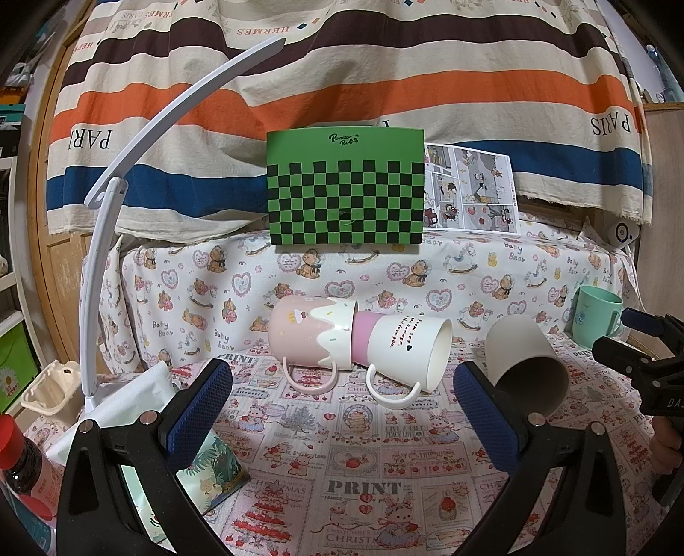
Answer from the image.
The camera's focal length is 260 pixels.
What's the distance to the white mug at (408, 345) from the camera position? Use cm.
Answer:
23.7cm
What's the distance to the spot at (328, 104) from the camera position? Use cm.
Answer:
31.5cm
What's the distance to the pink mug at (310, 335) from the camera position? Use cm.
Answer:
26.5cm
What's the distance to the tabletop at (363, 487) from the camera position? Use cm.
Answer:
15.0cm
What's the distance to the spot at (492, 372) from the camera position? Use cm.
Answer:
20.5cm
